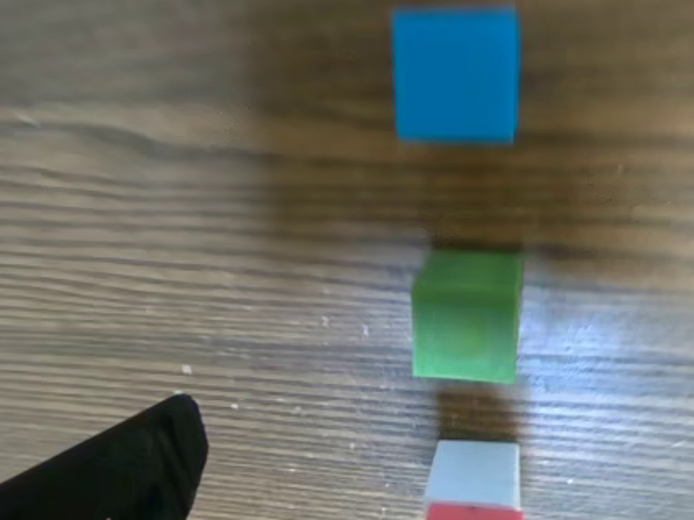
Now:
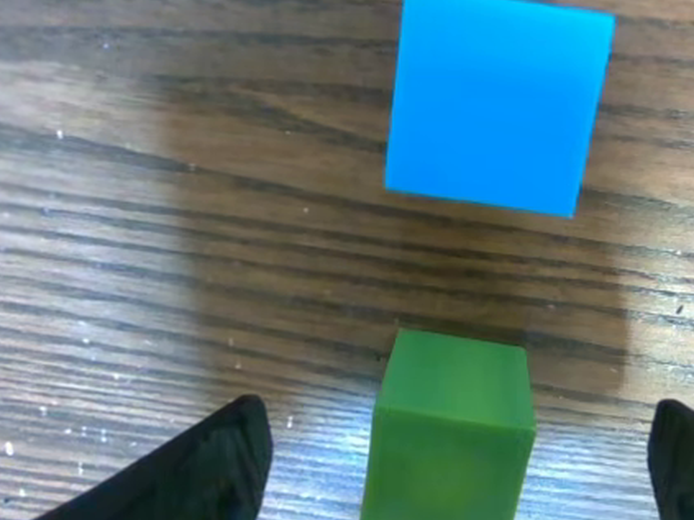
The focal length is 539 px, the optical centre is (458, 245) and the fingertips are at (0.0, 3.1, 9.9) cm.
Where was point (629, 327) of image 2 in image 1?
[594, 231]
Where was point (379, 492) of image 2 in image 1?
[422, 345]
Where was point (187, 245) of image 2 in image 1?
[288, 208]
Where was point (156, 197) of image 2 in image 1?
[267, 179]
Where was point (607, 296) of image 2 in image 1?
[574, 210]
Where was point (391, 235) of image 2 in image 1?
[418, 184]
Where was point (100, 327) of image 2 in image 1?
[237, 273]
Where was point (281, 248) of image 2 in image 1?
[348, 202]
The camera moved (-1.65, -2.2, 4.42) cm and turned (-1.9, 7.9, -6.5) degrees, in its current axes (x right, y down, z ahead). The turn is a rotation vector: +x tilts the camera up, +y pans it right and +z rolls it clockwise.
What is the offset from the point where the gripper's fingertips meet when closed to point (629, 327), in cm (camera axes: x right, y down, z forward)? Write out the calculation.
In image 1: (594, 231)
Lens distortion: small
Corrected for the turn = (594, 231) rotated by (1.9, -7.9, 6.5) degrees = (519, 225)
Disparity in x = 519 - 629 = -110 px
Pixels from centre = 519 - 458 = 61 px
Depth = (focal length × move right - pixels from centre × move ahead) / disparity = (539 × (-1.65) - 61 × 4.42) / (-110) = (-889.35 - 269.62) / (-110) = -1158.97 / (-110) = 10.5 cm
Right of the camera = (x - centre x) × depth / focal length = (629 - 458) × 10.5 / 539 = 3.3 cm
Down from the camera = (y - centre y) × depth / focal length = (327 - 245) × 10.5 / 539 = 1.6 cm
From the fingertips = (right, down, depth) - fingertips = (3.3, 1.6, 10.5) - (0.0, 3.1, 9.9) = (3.3, -1.5, 0.6) cm
Is that point where the fingertips would close? maybe
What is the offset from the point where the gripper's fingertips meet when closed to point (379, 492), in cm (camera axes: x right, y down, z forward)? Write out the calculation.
In image 1: (422, 345)
Lens distortion: small
Corrected for the turn = (422, 345) rotated by (1.9, -7.9, 6.5) degrees = (336, 319)
Disparity in y = 319 - 492 = -173 px
Pixels from centre = 319 - 245 = 74 px
Depth = (focal length × move down - pixels from centre × move ahead) / disparity = (539 × (-2.2) - 74 × 4.42) / (-173) = (-1185.8 - 327.08) / (-173) = -1512.88 / (-173) = 8.7 cm
Right of the camera = (x - centre x) × depth / focal length = (379 - 458) × 8.7 / 539 = -1.3 cm
Down from the camera = (y - centre y) × depth / focal length = (492 - 245) × 8.7 / 539 = 4.0 cm
From the fingertips = (right, down, depth) - fingertips = (-1.3, 4.0, 8.7) - (0.0, 3.1, 9.9) = (-1.3, 0.9, -1.2) cm
Is that point where the fingertips would close? yes
